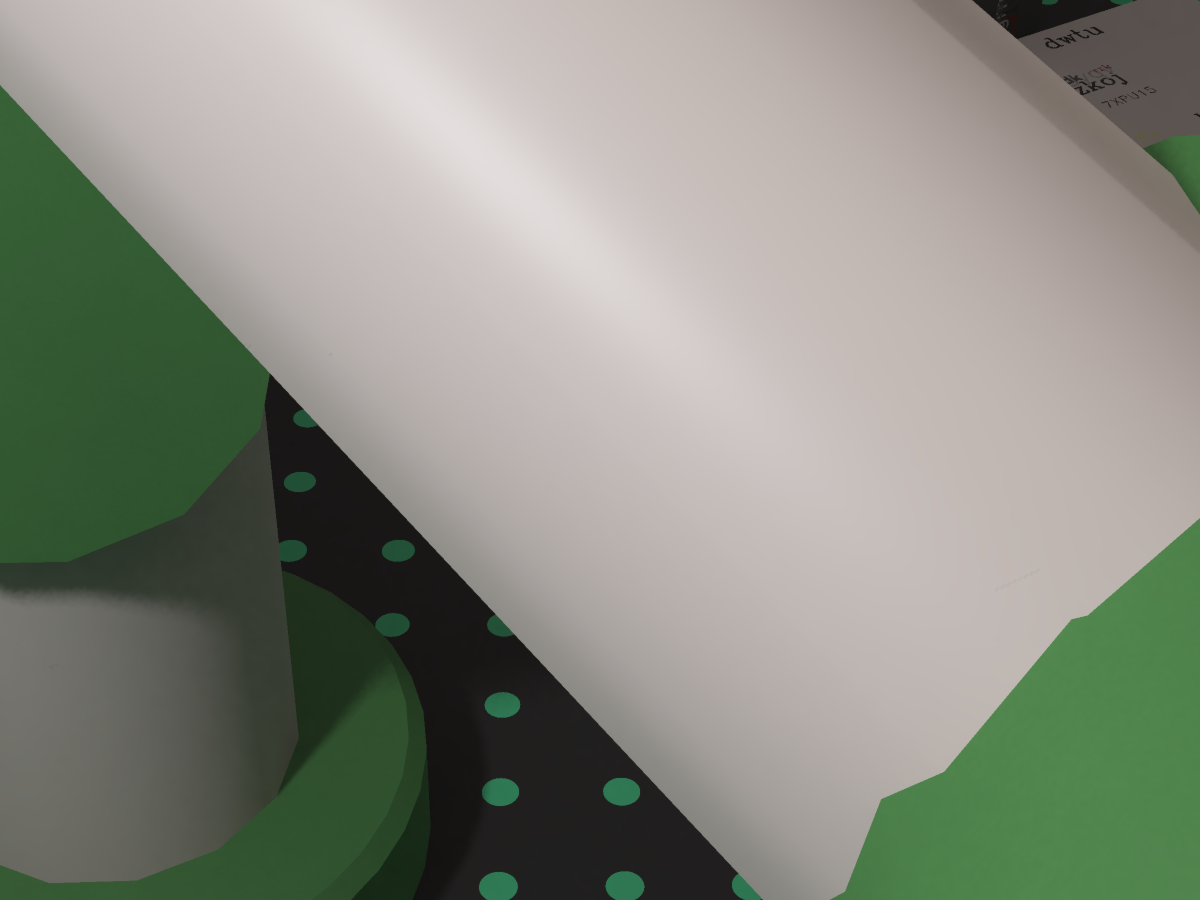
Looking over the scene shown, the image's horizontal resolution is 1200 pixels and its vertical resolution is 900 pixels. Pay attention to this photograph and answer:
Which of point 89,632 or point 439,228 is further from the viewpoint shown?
point 89,632

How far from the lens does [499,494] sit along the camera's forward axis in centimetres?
21.7

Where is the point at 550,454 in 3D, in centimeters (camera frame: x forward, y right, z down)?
(21.1, -0.5, 0.0)

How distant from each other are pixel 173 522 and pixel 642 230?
0.240 m

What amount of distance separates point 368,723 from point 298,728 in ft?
0.053

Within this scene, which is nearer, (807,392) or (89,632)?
(807,392)

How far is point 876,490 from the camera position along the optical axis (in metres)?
0.196

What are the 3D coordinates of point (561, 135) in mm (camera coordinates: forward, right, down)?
(207, -4, -30)

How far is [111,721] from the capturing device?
0.447 meters

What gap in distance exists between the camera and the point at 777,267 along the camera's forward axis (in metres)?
0.201

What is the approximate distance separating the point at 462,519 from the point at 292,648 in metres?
0.318

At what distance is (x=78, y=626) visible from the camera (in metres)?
0.430

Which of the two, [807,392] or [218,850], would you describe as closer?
[807,392]

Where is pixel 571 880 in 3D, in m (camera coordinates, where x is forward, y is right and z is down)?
(0.524, -0.007, 0.102)

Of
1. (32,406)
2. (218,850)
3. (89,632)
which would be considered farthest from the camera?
(218,850)

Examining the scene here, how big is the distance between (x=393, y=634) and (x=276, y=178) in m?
0.375

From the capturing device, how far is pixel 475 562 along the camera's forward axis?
22.9 centimetres

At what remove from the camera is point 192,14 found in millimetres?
223

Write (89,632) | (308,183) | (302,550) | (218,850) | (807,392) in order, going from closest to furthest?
(807,392) < (308,183) < (89,632) < (218,850) < (302,550)

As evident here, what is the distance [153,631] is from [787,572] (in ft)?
0.865

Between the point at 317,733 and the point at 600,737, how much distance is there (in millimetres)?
82

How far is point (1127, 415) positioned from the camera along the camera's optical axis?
194mm

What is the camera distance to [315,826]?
0.490m
